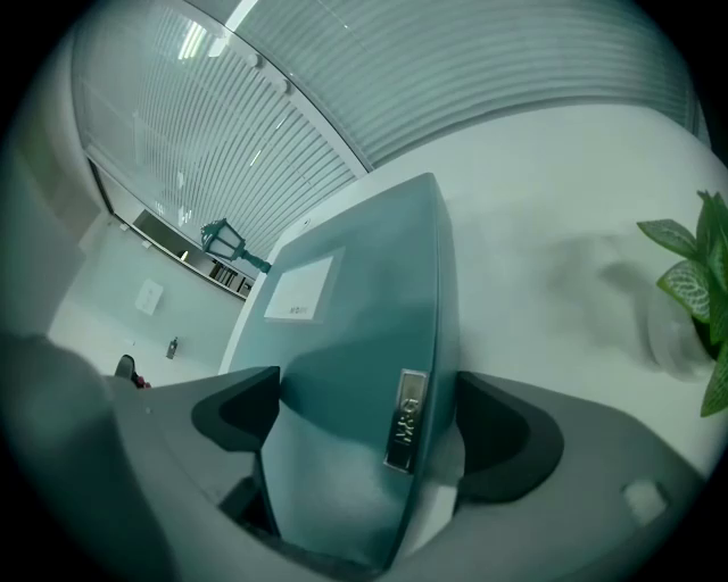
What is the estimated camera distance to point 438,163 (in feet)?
0.755

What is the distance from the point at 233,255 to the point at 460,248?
1.175 feet

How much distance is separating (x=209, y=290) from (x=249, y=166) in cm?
166.5

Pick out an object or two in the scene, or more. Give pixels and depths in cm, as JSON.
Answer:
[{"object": "folder", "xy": [353, 340], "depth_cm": 7.4}]

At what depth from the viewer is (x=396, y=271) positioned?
82mm

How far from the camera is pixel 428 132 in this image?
28.4 centimetres

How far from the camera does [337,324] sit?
0.279 feet

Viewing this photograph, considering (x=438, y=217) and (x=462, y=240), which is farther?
(x=462, y=240)

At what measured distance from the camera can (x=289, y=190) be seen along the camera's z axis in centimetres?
47.0

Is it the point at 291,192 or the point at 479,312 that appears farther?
the point at 291,192

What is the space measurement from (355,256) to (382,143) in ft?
1.277

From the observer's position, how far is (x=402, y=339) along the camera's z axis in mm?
62

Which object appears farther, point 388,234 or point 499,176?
point 499,176

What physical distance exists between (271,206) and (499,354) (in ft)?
2.283

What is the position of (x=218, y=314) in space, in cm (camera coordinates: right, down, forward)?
(-153.8, 28.0, 146.8)

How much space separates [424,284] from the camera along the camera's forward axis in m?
0.069

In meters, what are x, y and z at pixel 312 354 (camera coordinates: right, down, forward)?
(-0.028, 0.035, 0.084)

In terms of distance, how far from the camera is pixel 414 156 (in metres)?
0.285
